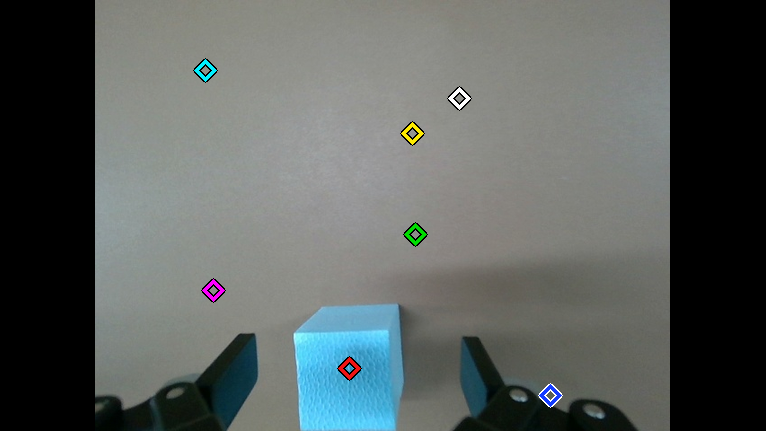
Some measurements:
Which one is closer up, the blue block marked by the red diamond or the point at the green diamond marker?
the blue block marked by the red diamond
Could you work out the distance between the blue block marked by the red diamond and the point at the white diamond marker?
~19.8 centimetres
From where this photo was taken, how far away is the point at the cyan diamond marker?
~28.0 centimetres
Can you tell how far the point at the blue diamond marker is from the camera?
~24.7 centimetres
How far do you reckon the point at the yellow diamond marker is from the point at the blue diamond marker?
~21.4 centimetres
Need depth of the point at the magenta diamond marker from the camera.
~27.9 centimetres
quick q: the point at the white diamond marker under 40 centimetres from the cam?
yes
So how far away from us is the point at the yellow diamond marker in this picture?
~25.9 centimetres
